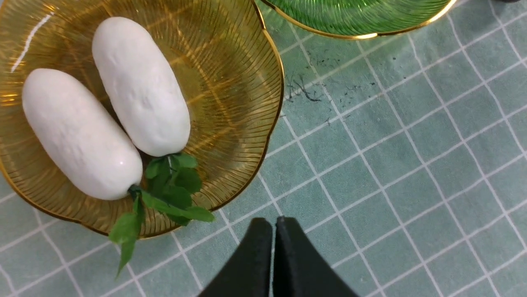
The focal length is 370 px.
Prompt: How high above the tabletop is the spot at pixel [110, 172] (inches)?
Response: 2 in.

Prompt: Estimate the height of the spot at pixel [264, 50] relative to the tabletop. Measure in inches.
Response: 1 in.

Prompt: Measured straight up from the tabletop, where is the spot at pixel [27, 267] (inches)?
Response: 0 in.

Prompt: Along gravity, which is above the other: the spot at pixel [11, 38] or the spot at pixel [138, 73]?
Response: The spot at pixel [138, 73].

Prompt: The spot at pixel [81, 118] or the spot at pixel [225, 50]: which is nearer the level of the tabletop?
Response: The spot at pixel [225, 50].

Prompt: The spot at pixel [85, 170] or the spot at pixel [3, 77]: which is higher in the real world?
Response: The spot at pixel [85, 170].

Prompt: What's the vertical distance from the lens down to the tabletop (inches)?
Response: 14 in.

